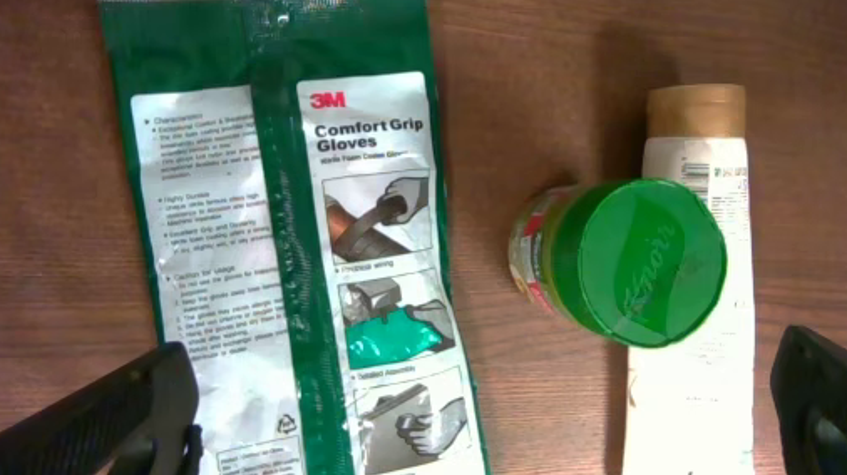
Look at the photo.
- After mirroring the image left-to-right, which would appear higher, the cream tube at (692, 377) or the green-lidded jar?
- the green-lidded jar
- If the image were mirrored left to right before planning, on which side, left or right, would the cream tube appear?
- left
